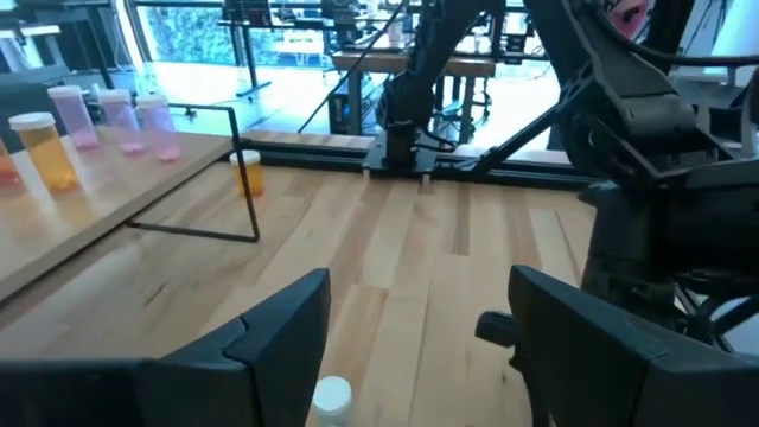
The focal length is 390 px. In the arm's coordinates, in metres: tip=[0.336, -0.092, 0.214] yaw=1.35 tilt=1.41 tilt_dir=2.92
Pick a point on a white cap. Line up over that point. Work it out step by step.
White cap: pixel (32, 120)
Spot straight below the gripper: below the image
Gap right in the image ≈ -0.283 m
Gap up in the image ≈ 0.204 m
Image right, in the arm's axes = (cos(yaw), sin(yaw)) = (cos(1.35), sin(1.35)) = (0.219, 0.976)
Image up, in the arm's axes = (-sin(yaw), cos(yaw)) = (-0.976, 0.219)
Move = gap right × image right + gap up × image up = -0.283 × (0.219, 0.976) + 0.204 × (-0.976, 0.219) = (-0.261, -0.232) m
Goal = tip + move = (0.336, -0.092) + (-0.261, -0.232) = (0.075, -0.324) m
Length of the move = √((-0.261)² + (-0.232)²) = 0.349 m
Lined up to begin with (within 0.02 m)? 0.349 ≥ 0.02, so no
